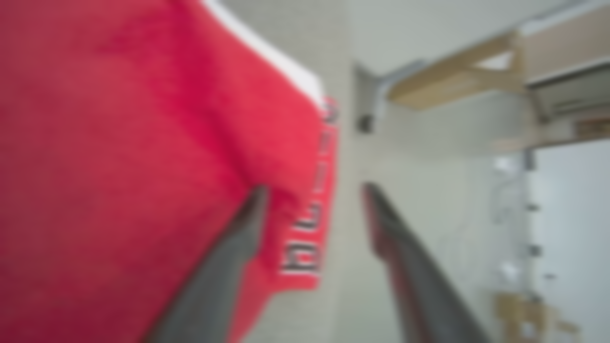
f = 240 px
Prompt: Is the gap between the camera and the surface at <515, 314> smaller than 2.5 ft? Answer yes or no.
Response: No.

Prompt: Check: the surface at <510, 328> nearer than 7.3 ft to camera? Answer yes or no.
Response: Yes.

